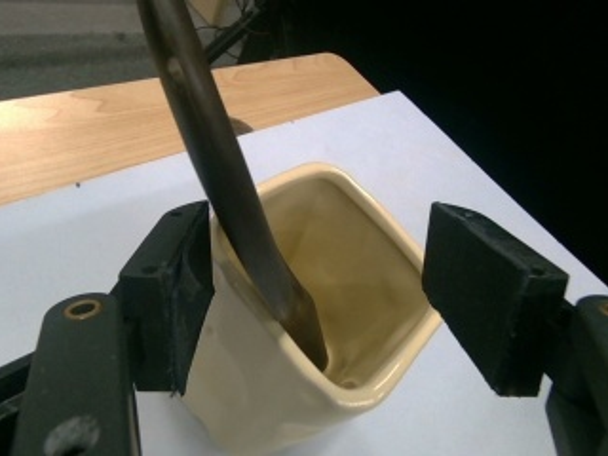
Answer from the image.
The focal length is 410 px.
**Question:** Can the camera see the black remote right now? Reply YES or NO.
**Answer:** NO

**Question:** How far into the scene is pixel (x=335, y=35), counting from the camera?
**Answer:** Pixel (x=335, y=35) sits about 1.230 meters away.

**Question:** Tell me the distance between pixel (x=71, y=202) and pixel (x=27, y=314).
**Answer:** It comes to 0.073 meters.

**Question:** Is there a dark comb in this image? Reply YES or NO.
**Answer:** NO

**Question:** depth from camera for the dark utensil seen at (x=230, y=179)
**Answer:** 0.077 meters.

